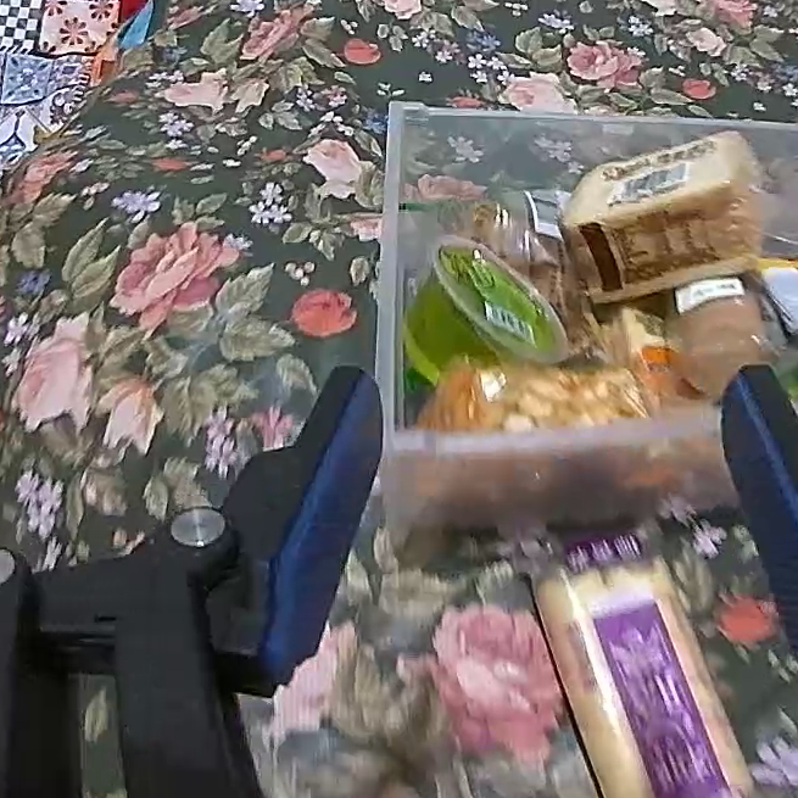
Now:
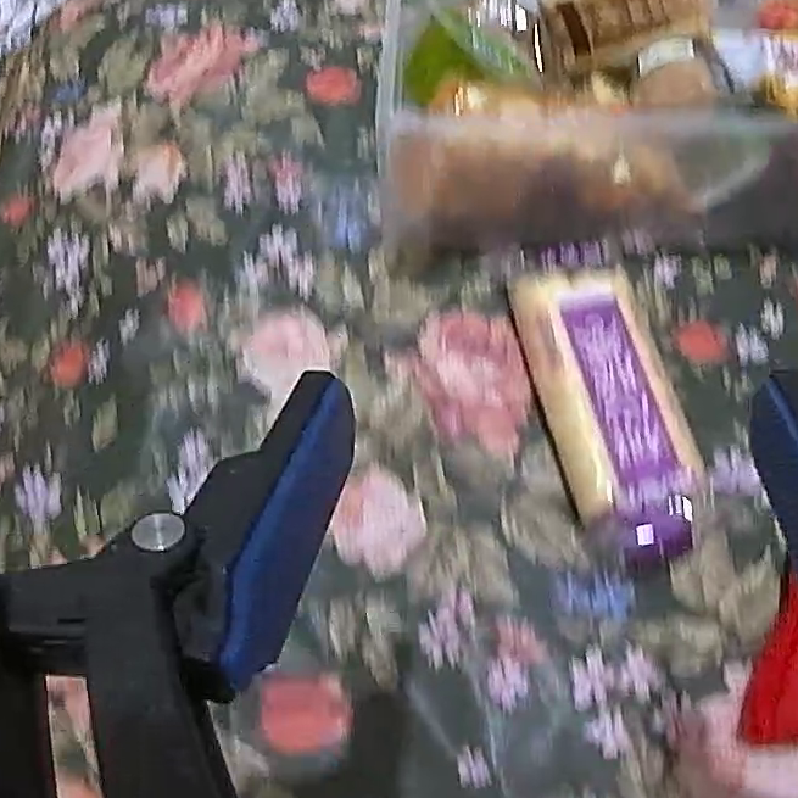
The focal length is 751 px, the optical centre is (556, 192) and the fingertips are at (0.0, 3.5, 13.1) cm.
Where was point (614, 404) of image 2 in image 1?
[655, 724]
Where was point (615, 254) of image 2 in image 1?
[652, 529]
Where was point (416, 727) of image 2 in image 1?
out of view
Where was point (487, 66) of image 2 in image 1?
[502, 338]
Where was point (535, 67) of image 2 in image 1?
[557, 310]
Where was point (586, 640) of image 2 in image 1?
out of view
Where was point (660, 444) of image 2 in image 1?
[705, 764]
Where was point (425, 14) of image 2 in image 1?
[428, 243]
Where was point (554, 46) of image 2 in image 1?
[579, 276]
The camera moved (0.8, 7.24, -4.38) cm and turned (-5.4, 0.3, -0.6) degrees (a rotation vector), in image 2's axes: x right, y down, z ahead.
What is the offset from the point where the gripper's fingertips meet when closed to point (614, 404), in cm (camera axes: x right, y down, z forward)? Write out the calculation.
In image 1: (655, 724)
Lens distortion: too large to triangulate
Depth ≈ 23.9 cm
Right of the camera ≈ 1.9 cm
Down from the camera ≈ 7.0 cm
Offset = (right, down, depth) - fingertips = (1.9, 7.0, 23.9) - (0.0, 3.5, 13.1) = (1.9, 3.5, 10.8) cm
Between the fingers? no
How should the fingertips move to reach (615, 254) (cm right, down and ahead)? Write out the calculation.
In image 1: (652, 529)
Lens distortion: too large to triangulate
Depth ≈ 30.0 cm
Right of the camera = (x - centre x) × depth / focal length = (615 - 556) × 30.0 / 751 = 2.4 cm
Down from the camera = (y - centre y) × depth / focal length = (254 - 192) × 30.0 / 751 = 2.5 cm
Offset = (right, down, depth) - fingertips = (2.4, 2.5, 30.0) - (0.0, 3.5, 13.1) = (2.4, -1.0, 16.9) cm
Between the fingers? no
